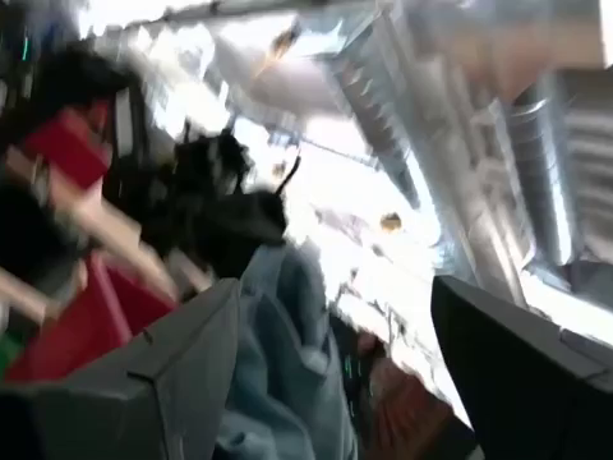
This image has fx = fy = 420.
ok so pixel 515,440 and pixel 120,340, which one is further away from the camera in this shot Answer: Pixel 120,340 is further away.
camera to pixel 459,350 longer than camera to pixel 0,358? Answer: No
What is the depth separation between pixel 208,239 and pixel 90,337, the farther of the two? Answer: About 9.3 centimeters further away.
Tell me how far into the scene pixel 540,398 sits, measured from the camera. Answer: It's about 6.8 centimeters away.
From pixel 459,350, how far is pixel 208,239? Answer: The distance is about 30.2 centimeters.
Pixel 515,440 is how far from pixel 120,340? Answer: ~40.4 centimeters
